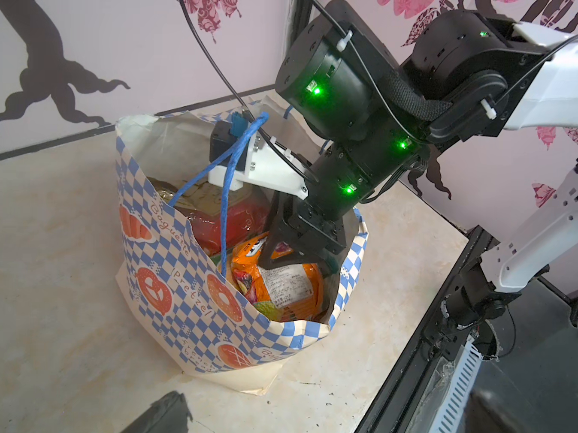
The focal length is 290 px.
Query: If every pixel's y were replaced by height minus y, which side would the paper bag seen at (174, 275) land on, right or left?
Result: Left.
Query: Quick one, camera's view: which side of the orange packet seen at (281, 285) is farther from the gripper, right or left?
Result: Left.
